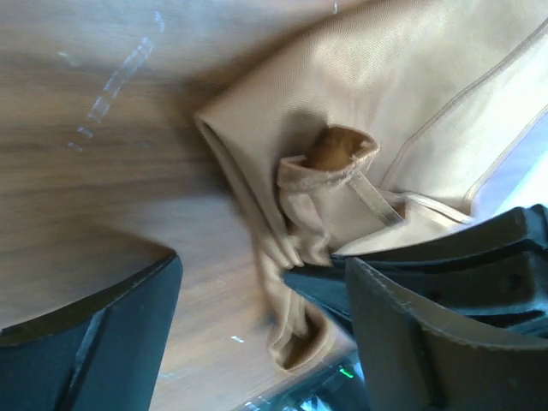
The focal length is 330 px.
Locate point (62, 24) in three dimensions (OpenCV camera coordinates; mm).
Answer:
(-51, -43, 77)

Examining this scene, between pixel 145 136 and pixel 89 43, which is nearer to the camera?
pixel 89 43

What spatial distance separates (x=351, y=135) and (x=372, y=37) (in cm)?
3.9

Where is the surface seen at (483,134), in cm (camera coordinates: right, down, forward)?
(16.2, -5.9, 26.3)

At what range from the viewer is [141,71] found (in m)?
0.093

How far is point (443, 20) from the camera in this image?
149 mm

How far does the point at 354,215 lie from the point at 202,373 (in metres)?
0.169

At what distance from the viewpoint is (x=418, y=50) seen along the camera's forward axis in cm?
15.4

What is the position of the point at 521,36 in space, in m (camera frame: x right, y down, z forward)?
(0.146, -0.104, 0.199)

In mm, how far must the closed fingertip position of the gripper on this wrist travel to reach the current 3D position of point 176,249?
38

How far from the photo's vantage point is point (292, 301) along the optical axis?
0.216 metres

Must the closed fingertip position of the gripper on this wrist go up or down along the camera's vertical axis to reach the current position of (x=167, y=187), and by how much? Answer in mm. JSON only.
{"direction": "up", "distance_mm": 32}

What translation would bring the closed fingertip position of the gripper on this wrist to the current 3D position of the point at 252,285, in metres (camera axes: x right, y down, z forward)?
(-0.009, 0.023, 0.056)

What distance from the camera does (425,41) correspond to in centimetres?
15.2

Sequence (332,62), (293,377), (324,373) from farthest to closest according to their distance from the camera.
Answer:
1. (324,373)
2. (293,377)
3. (332,62)

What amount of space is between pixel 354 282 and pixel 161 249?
3.17 inches

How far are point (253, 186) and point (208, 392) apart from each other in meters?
0.216

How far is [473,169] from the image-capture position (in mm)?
303

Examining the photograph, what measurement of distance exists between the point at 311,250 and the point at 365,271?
5.8 cm

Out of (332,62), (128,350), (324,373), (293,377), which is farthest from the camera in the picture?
(324,373)

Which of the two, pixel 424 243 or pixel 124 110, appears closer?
pixel 124 110

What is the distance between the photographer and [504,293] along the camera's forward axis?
0.404 ft

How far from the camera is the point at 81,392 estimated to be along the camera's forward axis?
0.239 feet

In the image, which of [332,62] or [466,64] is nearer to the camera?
[332,62]

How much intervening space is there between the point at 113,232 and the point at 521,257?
0.508ft

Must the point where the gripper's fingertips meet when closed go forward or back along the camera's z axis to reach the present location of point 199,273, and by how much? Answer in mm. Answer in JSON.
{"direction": "forward", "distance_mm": 19}

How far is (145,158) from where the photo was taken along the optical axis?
0.111 m
